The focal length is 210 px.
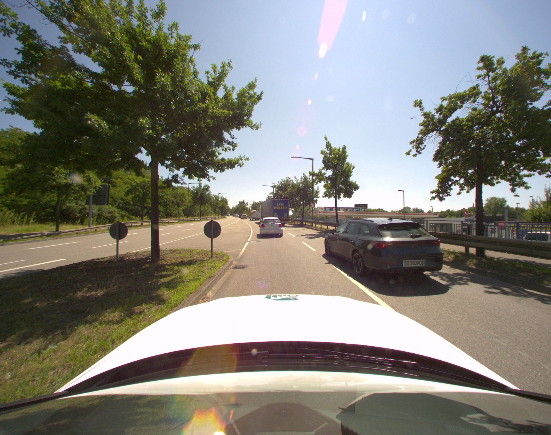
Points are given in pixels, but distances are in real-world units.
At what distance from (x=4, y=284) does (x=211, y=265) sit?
4.17 metres

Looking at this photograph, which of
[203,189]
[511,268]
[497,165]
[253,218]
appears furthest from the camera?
[253,218]

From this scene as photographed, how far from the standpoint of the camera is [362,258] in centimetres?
507

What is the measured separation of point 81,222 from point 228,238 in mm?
25519

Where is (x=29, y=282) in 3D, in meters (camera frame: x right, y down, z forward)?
(-5.58, 1.46, 4.61)

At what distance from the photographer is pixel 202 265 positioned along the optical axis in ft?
19.6

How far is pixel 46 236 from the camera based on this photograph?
15312mm

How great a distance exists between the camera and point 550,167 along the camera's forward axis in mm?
6244

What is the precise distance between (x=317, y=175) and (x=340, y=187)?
7.95 feet

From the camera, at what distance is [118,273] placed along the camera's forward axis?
5.33 metres

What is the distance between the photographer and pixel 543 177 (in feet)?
21.0

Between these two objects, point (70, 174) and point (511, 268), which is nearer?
point (511, 268)

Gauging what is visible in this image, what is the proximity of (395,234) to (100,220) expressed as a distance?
3461 cm

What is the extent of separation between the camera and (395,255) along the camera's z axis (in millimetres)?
4095

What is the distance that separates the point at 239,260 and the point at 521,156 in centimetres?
976

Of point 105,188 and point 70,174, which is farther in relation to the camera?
point 105,188

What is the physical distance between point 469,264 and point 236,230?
18533 mm

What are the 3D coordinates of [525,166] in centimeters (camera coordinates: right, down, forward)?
(721, -144, 604)

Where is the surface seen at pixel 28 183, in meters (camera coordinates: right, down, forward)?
(-17.92, -2.31, 14.71)

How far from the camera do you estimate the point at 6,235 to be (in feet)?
51.9

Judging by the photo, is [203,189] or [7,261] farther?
[203,189]

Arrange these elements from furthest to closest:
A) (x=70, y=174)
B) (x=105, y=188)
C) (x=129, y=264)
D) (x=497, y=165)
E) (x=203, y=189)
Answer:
(x=203, y=189), (x=105, y=188), (x=70, y=174), (x=497, y=165), (x=129, y=264)

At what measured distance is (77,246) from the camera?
11611 mm
